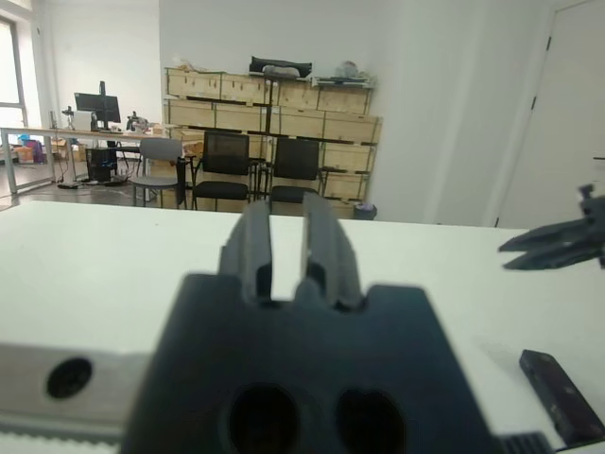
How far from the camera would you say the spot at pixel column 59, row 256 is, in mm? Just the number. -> 419
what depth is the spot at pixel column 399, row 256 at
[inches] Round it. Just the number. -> 20
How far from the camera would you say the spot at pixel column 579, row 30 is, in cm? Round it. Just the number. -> 208
